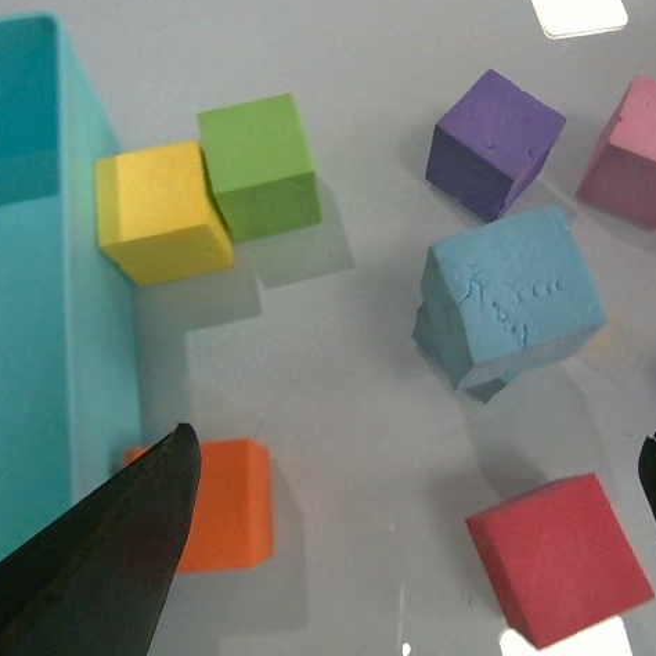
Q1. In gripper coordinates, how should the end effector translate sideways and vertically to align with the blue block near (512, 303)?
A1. Right 2.1 in and down 1.5 in.

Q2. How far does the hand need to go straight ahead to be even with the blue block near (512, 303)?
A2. Roughly 5.3 in.

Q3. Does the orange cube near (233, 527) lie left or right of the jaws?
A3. Left.

